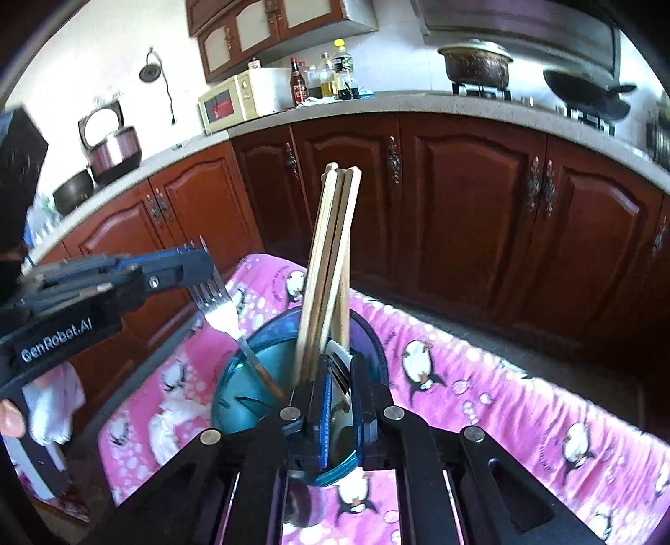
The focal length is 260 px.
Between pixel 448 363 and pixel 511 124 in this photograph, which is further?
pixel 511 124

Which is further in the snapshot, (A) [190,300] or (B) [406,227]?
(A) [190,300]

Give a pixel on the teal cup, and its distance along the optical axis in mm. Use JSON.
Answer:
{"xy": [235, 377], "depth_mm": 178}

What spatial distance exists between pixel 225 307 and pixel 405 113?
68.7 cm

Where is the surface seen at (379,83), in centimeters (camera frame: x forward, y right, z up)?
(92.6, 20.4, 104.4)

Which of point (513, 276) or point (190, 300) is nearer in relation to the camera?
point (513, 276)

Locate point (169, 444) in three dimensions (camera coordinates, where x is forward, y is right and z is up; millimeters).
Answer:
(215, -194, -169)

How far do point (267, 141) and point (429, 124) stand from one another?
63.0 cm

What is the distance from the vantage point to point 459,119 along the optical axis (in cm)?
47.5

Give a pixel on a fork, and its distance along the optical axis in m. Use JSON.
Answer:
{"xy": [218, 300], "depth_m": 0.135}

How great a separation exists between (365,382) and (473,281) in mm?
812

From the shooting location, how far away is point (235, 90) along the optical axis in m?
0.915

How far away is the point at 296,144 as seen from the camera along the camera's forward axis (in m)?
0.807

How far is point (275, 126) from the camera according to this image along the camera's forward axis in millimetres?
790

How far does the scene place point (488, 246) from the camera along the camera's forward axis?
2.177ft

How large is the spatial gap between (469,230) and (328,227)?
0.685 m

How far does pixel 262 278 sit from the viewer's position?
374mm

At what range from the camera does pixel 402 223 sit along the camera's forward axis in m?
0.799

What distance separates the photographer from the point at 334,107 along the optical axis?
623 mm
